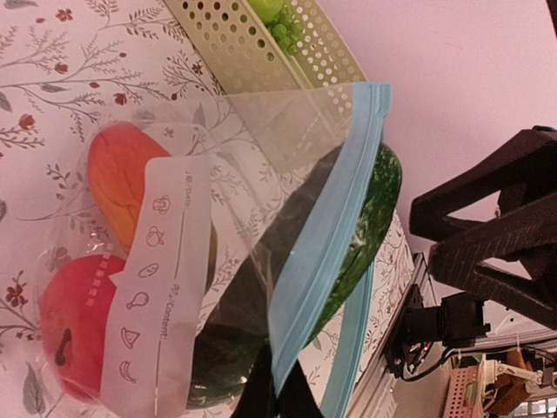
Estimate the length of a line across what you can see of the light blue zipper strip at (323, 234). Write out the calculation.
Real size ≈ 1.3 cm
Edge pixels: (304, 227), (348, 244)
Size in the image = √((348 - 304)² + (244 - 227)²) = 47 px
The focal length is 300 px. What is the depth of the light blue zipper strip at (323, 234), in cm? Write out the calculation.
Depth = focal length × real size / size in the image = 300 × 1.3 / 47 = 8.3 cm
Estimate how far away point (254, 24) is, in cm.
22.5
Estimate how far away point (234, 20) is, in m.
0.232
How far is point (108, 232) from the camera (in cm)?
17.3
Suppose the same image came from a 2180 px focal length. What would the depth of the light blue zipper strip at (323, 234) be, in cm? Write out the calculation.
Depth = focal length × real size / size in the image = 2180 × 1.3 / 47 = 60.3 cm
